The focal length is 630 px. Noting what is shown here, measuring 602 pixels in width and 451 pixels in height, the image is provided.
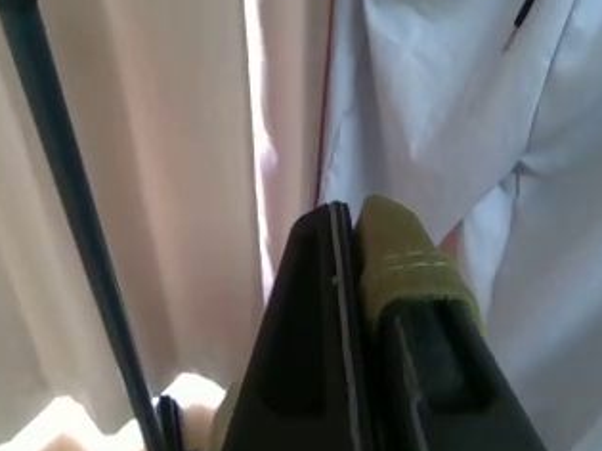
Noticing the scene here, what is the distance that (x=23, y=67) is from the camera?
0.369 m

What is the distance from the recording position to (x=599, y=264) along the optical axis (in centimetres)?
41.2

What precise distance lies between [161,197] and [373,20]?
0.332 metres

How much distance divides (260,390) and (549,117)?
1.212ft

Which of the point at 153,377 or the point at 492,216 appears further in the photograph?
the point at 153,377

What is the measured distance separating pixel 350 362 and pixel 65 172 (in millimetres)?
374

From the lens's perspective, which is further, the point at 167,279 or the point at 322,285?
the point at 167,279

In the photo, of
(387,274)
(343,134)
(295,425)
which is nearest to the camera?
(295,425)

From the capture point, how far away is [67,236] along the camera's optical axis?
2.262 feet

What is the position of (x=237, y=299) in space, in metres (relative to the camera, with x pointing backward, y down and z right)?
(-0.847, 0.100, -0.086)

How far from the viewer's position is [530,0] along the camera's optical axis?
15.32 inches

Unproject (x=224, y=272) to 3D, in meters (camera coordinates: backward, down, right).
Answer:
(-0.811, 0.061, -0.099)

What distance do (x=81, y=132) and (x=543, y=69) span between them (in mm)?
445

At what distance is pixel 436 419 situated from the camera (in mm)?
81

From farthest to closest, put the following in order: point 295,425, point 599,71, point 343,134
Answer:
1. point 343,134
2. point 599,71
3. point 295,425

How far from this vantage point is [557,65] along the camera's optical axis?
0.378 m

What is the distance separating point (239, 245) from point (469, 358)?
27.19 inches

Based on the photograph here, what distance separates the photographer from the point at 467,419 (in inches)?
3.16

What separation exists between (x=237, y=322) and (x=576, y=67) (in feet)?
2.022

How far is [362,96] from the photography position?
612 millimetres

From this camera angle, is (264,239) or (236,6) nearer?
(236,6)

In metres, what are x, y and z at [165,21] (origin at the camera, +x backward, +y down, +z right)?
(-0.580, -0.186, -0.124)

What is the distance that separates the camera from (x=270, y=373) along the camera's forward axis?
8.9cm
